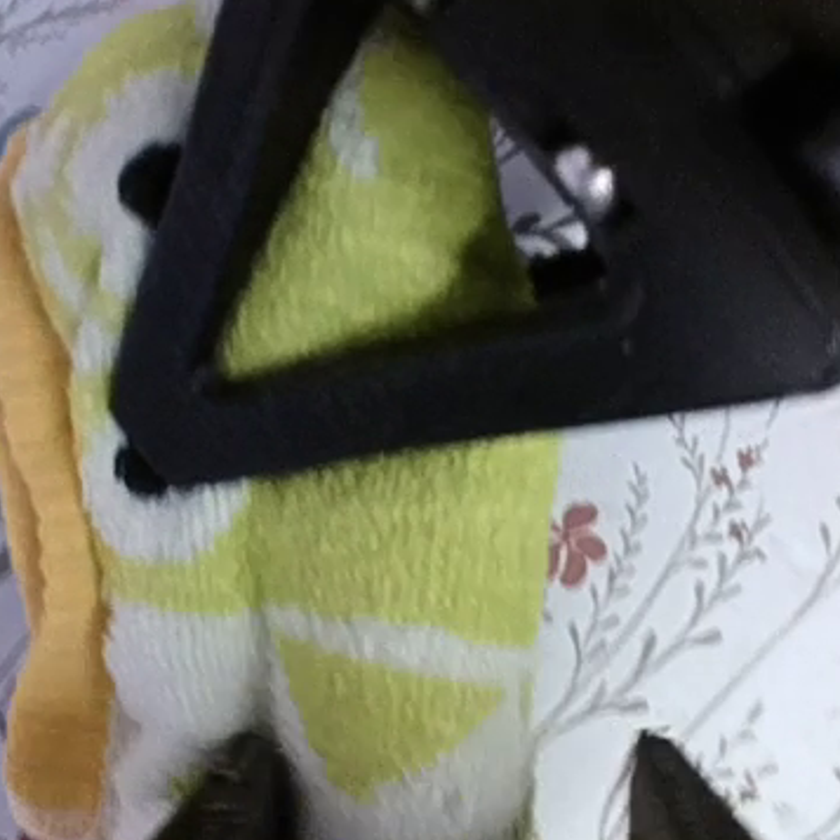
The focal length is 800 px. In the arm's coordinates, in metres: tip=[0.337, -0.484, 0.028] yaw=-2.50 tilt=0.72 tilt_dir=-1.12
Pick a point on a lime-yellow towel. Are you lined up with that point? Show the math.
Lime-yellow towel: at (391, 596)
Spot straight below the gripper: (454, 775)
Error right in the image ≈ -0.011 m
Error up in the image ≈ 0.024 m
Image right, in the arm's axes = (cos(yaw), sin(yaw)) = (cos(-2.50), sin(-2.50)) = (-0.801, -0.598)
Image up, in the arm's axes = (-sin(yaw), cos(yaw)) = (0.598, -0.801)
Move = error right × image right + error up × image up = -0.011 × (-0.801, -0.598) + 0.024 × (0.598, -0.801) = (0.023, -0.013) m
Goal = tip + move = (0.337, -0.484) + (0.023, -0.013) = (0.360, -0.497) m
Distance to move = √(0.023² + (-0.013)²) = 0.026 m
Lined up (within 0.02 m)? 0.026 ≥ 0.02, so no
